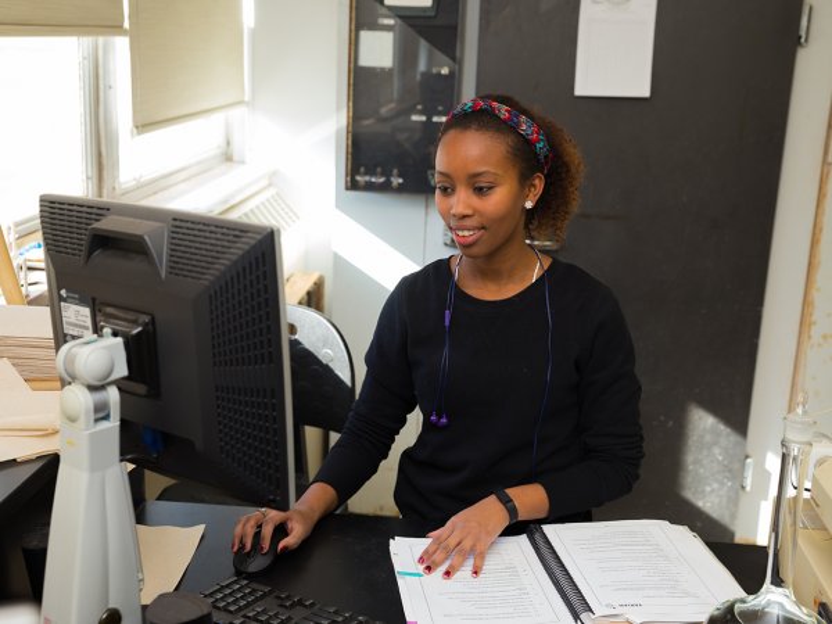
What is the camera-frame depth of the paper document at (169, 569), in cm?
132.2
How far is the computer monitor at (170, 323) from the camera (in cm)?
106.0
